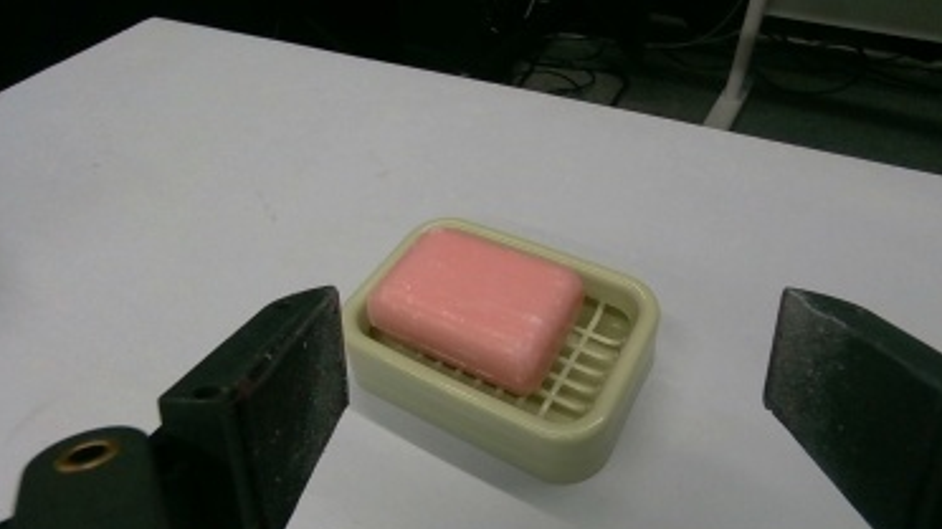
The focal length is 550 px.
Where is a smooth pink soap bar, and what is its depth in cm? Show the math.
Pixel: (472, 302)
Edge pixels: (395, 266), (562, 340)
Size in pixels = √((562 - 395)² + (340 - 266)²) = 183 px
Physical size ≈ 7.5 cm
Depth = focal length × physical size / size in pixels = 550 × 7.5 / 183 = 22.5 cm
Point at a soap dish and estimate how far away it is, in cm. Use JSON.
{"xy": [550, 431], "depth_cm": 19.1}
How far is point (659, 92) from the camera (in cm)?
161.9
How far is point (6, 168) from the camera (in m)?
0.381
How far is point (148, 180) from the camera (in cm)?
36.0
